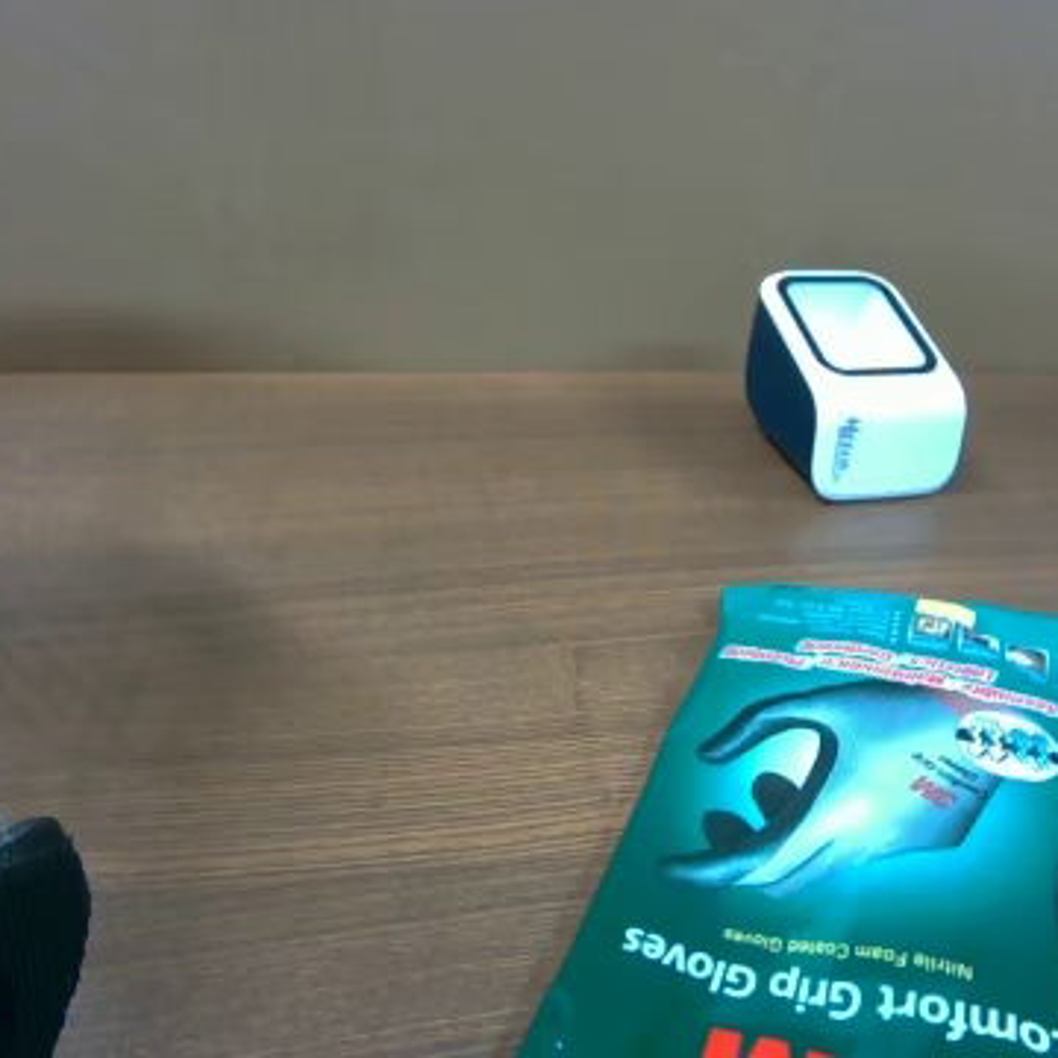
Towing the packet at x=821, y=921 and the white barcode scanner away from the lens together, is the white barcode scanner the trailing one?
No
Imagine walking toward the camera from a point far beyond both objects along its line of sight. Which would you reach second, the white barcode scanner or the packet at x=821, y=921?
The packet
If a scanner read this picture from top to bottom, which of the white barcode scanner or the packet at x=821, y=921 would get scanned first?
The white barcode scanner
Sorting by position in the frame with the highest in the image listed first, which of the white barcode scanner or the packet at x=821, y=921 comes first?
The white barcode scanner
